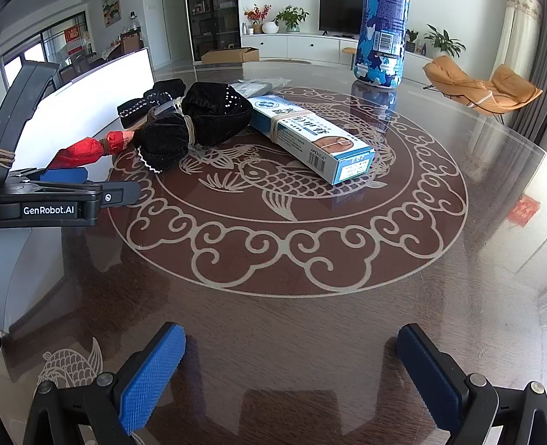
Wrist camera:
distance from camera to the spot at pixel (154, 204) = 180 mm.
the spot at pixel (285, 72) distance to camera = 430 mm.
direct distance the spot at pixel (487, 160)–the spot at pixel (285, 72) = 383 mm.
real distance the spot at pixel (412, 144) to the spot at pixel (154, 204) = 255 mm.
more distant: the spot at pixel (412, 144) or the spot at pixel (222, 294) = The spot at pixel (412, 144).
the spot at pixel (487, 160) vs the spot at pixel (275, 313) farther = The spot at pixel (487, 160).
